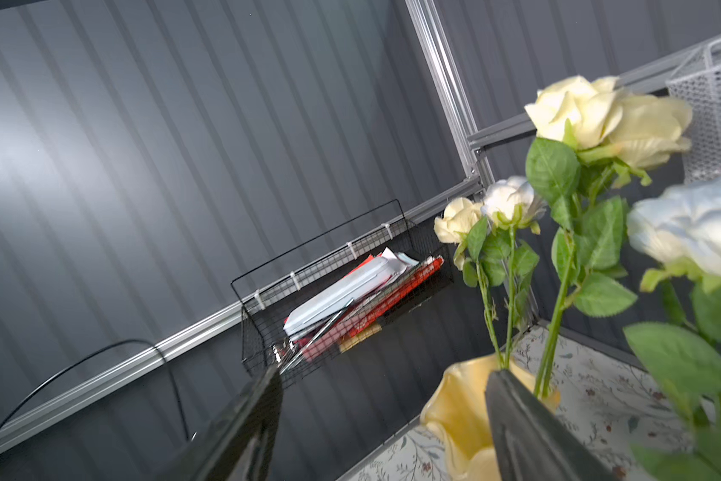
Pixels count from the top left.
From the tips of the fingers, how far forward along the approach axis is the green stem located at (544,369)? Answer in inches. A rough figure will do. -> 5 inches
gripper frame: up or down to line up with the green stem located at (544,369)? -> Down
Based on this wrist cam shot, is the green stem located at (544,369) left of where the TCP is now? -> No
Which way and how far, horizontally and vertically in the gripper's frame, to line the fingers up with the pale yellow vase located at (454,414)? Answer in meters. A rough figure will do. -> Right 0.08 meters, then down 0.26 meters
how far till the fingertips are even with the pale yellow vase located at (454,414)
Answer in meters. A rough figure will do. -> 0.15 meters
